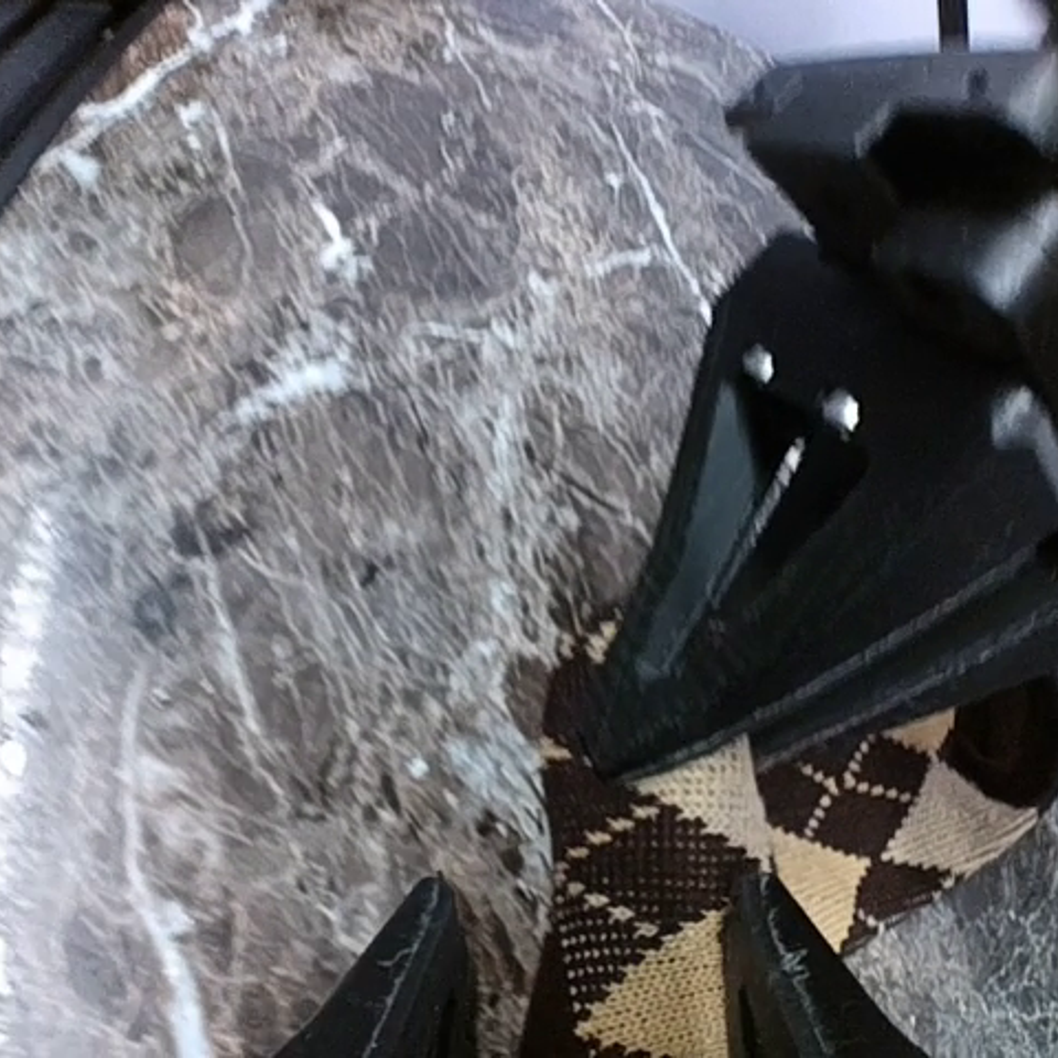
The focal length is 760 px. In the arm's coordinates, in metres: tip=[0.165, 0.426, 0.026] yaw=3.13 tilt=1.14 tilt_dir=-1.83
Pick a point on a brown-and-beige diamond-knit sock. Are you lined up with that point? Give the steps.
Brown-and-beige diamond-knit sock: pixel (867, 825)
Where the gripper would land if lowered straight down: (597, 913)
Gap right in the image: about 0.068 m
Gap up in the image: about 0.020 m
Image right, in the arm's axes = (cos(yaw), sin(yaw)) = (cos(3.13), sin(3.13)) = (-1.000, 0.012)
Image up, in the arm's axes = (-sin(yaw), cos(yaw)) = (-0.012, -1.000)
Move = gap right * image right + gap up * image up = 0.068 * (-1.000, 0.012) + 0.020 * (-0.012, -1.000) = (-0.068, -0.019) m
New position = tip + move = (0.165, 0.426) + (-0.068, -0.019) = (0.097, 0.407) m
Distance to move = sqrt((-0.068)^2 + (-0.019)^2) = 0.071 m
Lined up (within 0.02 m)? 0.071 >= 0.02, so no
